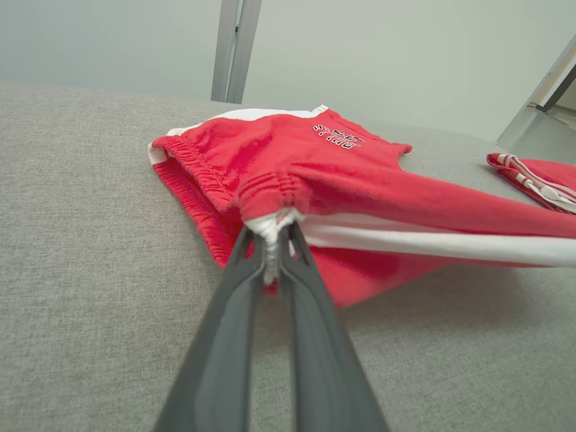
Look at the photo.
Between the shorts near (358, 174) and pixel (426, 333), how far is it? [cm] No need to be exact. Number only.
Answer:
13
Could you tell me how far apart pixel (129, 188) and pixel (491, 239) really are? [cm] No need to be exact. Number only.
Answer:
22
what's the real distance pixel (448, 244) to pixel (468, 63)
[cm] No need to be exact. Number only.
Answer:
93
What's the depth to the shorts near (358, 174)? [cm] No need to be exact. Number only.
Answer:
12
Let me know the depth of pixel (173, 44). [cm] No need to be exact. Number only.
Answer:
57
Along the viewing direction, how far away is pixel (448, 244)? [cm] No need to be exact. Number only.
Answer:
13
